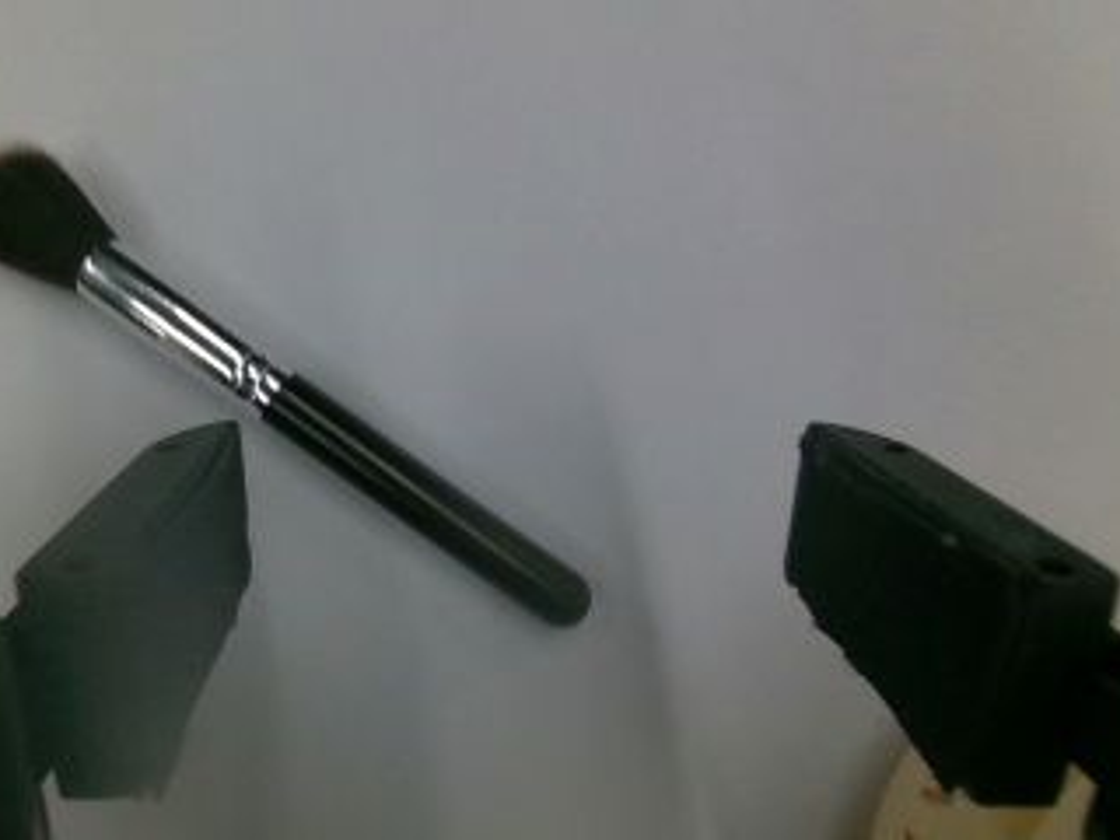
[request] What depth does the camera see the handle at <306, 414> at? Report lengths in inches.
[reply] About 5.9 in.
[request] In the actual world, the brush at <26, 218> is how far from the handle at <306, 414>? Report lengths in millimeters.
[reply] My estimate is 66 mm.
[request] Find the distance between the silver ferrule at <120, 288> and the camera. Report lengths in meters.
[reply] Roughly 0.151 m.
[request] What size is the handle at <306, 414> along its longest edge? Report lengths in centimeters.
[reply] About 7.4 cm, I think.
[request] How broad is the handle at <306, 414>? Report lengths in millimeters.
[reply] Around 11 mm across.
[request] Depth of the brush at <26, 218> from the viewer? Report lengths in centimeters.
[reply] Its depth is about 14.7 cm.
